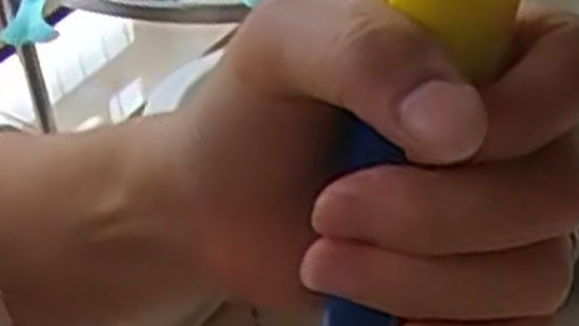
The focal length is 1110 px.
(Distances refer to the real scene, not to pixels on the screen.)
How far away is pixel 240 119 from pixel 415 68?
0.173ft

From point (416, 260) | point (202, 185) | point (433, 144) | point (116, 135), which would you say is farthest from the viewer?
point (116, 135)

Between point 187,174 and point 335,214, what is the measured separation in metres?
0.057

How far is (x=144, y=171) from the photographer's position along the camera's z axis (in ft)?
0.944

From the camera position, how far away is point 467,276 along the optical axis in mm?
227

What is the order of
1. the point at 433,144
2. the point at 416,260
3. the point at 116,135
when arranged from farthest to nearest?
the point at 116,135 > the point at 416,260 > the point at 433,144

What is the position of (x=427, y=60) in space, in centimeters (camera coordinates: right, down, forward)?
(2.6, -1.9, 20.7)

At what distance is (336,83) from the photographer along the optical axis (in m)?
0.214

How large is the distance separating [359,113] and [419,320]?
4.9cm

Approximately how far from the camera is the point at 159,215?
285mm

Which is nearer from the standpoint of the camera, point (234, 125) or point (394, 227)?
point (394, 227)

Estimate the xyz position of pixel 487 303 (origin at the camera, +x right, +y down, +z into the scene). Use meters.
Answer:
(0.041, 0.029, 0.229)

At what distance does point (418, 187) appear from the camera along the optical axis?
0.223m

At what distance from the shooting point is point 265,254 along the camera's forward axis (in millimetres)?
268

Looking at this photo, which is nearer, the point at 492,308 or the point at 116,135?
the point at 492,308

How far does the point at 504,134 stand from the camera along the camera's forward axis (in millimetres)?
219

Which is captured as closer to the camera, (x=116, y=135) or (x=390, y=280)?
(x=390, y=280)

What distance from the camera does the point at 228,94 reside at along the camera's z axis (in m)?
0.243

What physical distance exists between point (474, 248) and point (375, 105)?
1.55 inches

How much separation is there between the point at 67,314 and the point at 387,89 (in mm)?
184

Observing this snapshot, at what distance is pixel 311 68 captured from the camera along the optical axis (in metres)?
0.218

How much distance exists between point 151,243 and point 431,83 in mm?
114

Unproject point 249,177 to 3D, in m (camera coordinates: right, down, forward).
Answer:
(-0.009, 0.003, 0.255)
